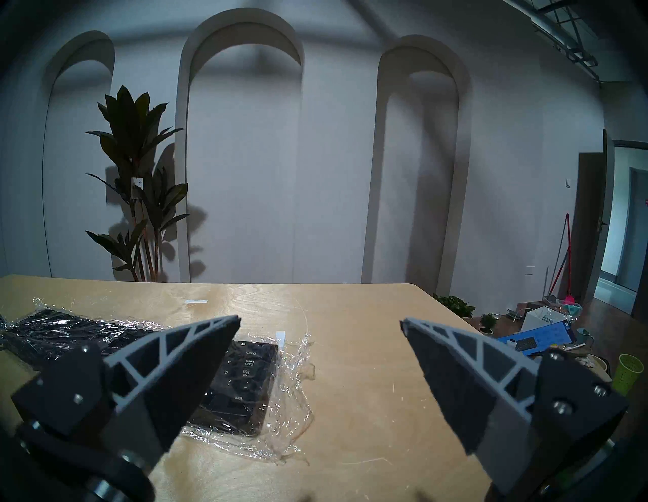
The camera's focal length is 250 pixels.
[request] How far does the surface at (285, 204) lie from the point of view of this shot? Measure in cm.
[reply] 185.6
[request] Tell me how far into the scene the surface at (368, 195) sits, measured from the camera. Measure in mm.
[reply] 1770
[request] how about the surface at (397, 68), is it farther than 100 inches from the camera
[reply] No.
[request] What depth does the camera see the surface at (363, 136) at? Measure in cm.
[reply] 167.3
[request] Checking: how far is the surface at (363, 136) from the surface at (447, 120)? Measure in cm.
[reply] 89.4
